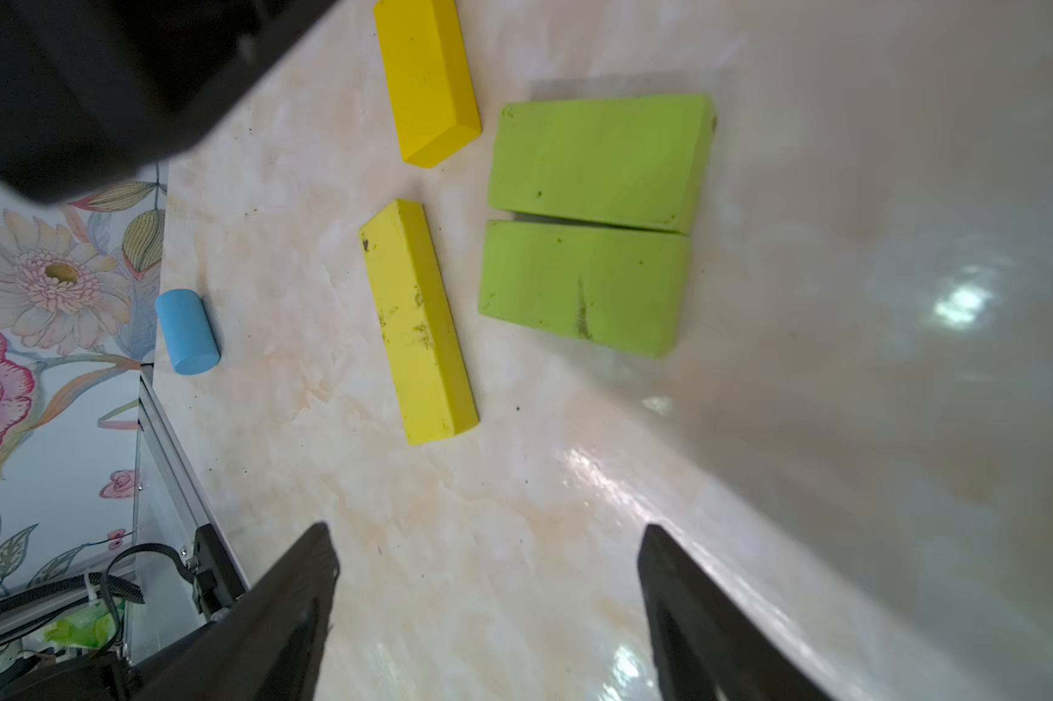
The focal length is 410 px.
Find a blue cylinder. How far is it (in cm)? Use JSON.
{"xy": [186, 331], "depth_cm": 30.2}
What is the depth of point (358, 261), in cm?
20.1
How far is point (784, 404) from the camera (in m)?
0.100
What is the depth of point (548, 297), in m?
0.123
